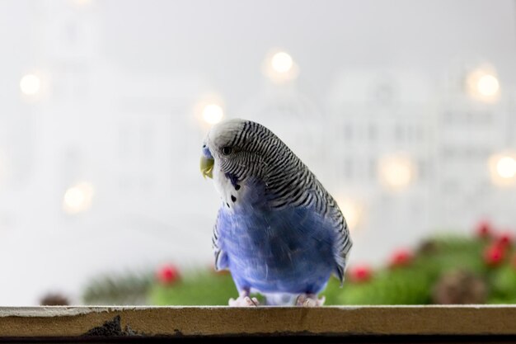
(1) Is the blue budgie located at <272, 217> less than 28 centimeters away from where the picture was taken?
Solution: No
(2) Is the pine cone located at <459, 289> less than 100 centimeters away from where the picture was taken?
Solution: Yes
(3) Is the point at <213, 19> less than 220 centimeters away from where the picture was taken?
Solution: Yes
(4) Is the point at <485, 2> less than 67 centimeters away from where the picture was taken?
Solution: No
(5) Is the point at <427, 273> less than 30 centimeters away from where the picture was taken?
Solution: No
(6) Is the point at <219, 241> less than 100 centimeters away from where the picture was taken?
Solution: Yes
